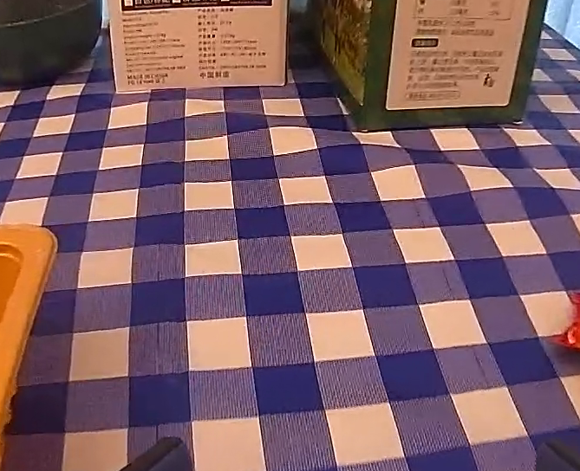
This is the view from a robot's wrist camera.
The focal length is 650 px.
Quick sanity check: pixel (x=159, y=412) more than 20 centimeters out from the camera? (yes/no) yes
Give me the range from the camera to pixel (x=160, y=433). Around 25.2 centimeters.
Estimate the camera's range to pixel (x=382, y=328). Pixel (x=382, y=328) sits about 29.7 centimeters away.
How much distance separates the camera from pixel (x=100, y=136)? It's 42.9 centimeters away.
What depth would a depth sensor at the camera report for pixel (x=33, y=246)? Around 24.5 centimeters.
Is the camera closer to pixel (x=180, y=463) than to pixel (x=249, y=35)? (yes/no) yes
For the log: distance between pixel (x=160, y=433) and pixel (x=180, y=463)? About 13.3 centimeters.
